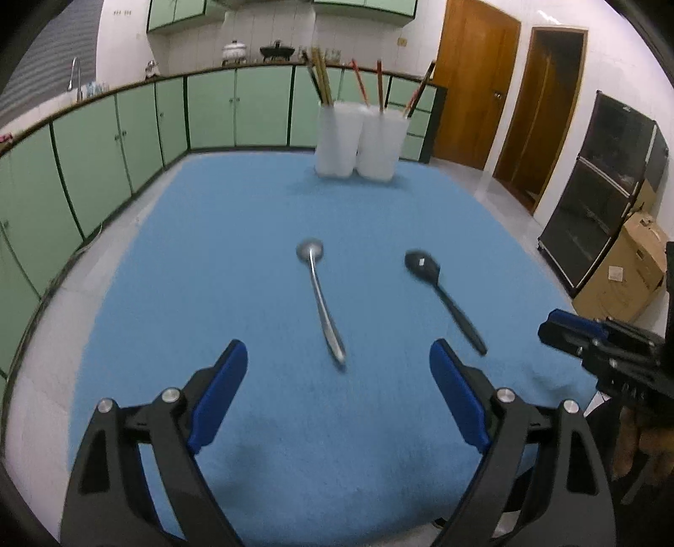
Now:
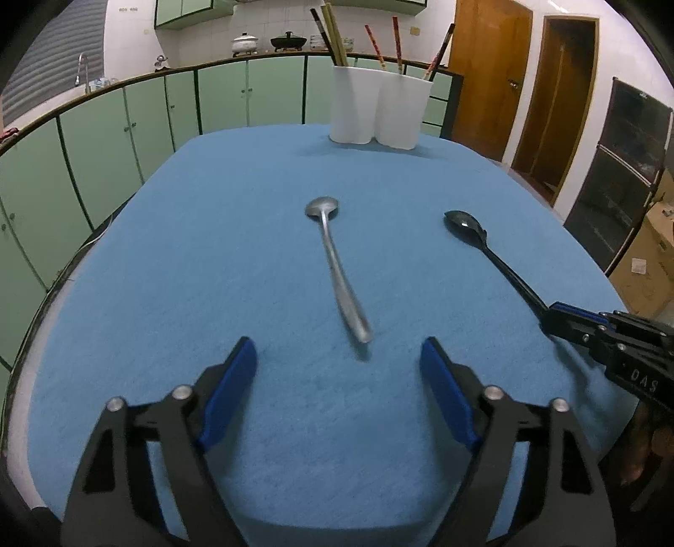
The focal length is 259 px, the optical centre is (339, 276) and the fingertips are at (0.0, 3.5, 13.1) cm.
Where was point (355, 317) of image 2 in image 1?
[335, 343]
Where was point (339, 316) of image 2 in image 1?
[324, 342]
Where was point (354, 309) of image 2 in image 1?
[335, 337]
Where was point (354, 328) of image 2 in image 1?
[334, 351]
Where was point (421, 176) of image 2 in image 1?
[395, 211]
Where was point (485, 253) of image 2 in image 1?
[435, 290]
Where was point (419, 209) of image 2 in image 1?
[389, 247]
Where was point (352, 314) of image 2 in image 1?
[333, 341]
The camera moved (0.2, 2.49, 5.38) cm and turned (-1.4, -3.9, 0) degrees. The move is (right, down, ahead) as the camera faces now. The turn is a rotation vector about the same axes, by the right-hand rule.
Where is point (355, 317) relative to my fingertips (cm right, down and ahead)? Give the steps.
In image 1: (335, 343)
Lens distortion: too large to triangulate
Estimated depth ≈ 13.5 cm
Right of the camera = (x - centre x) · depth / focal length = (355 - 339) · 13.5 / 259 = 0.8 cm
Down from the camera = (y - centre y) · depth / focal length = (317 - 276) · 13.5 / 259 = 2.1 cm
From the fingertips = (right, down, depth) - fingertips = (0.8, 2.1, 13.5) - (0.0, 3.5, 13.1) = (0.8, -1.4, 0.4) cm
If I closed now, would that point be between the fingertips? maybe
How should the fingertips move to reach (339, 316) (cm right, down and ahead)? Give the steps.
In image 1: (324, 342)
Lens distortion: too large to triangulate
Estimated depth ≈ 14.4 cm
Right of the camera = (x - centre x) · depth / focal length = (339 - 339) · 14.4 / 259 = 0.0 cm
Down from the camera = (y - centre y) · depth / focal length = (316 - 276) · 14.4 / 259 = 2.2 cm
From the fingertips = (right, down, depth) - fingertips = (0.0, 2.2, 14.4) - (0.0, 3.5, 13.1) = (0.0, -1.3, 1.3) cm
If I closed now, would that point be between the fingertips? no
